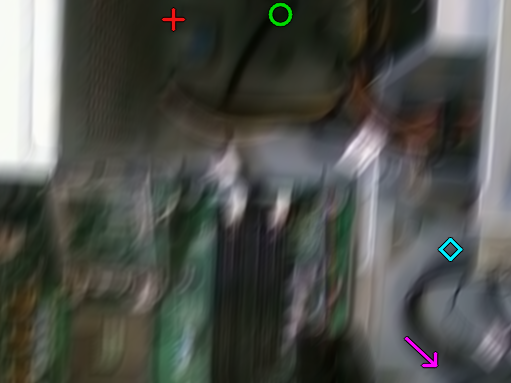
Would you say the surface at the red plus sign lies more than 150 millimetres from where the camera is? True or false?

true

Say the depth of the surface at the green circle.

The surface at the green circle sits about 287 millimetres away.

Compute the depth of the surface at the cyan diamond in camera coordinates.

Around 295 millimetres.

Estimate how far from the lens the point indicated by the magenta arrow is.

294 millimetres, roughly.

